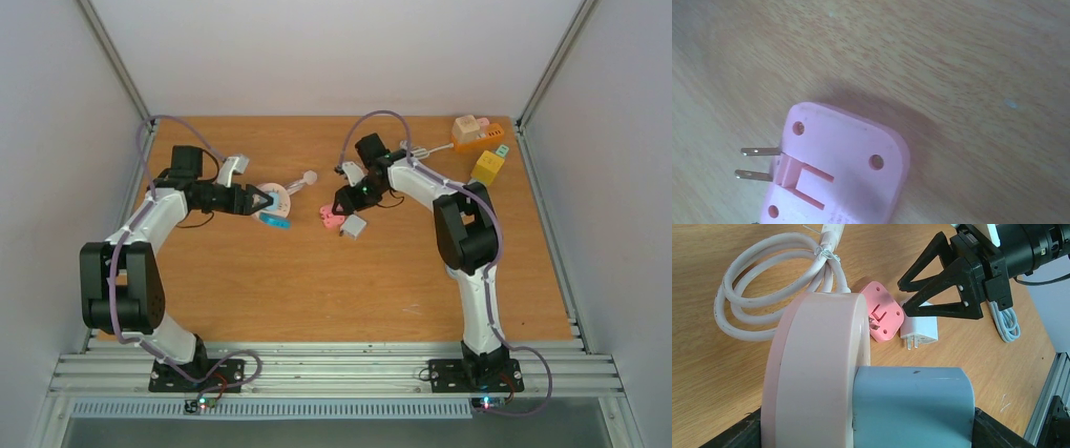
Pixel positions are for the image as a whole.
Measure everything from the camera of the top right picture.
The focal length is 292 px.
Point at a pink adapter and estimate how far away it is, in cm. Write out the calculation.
Pixel: (835, 188)
Edges: (770, 167), (891, 213)
Size in pixels = √((891 − 770)² + (213 − 167)²) = 129 px
Actual size ≈ 5.6 cm
Distance from the camera = focal length × actual size / size in pixels = 292 × 5.6 / 129 = 12.7 cm
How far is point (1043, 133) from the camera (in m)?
0.098
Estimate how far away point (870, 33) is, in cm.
12.2
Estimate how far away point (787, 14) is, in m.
0.140
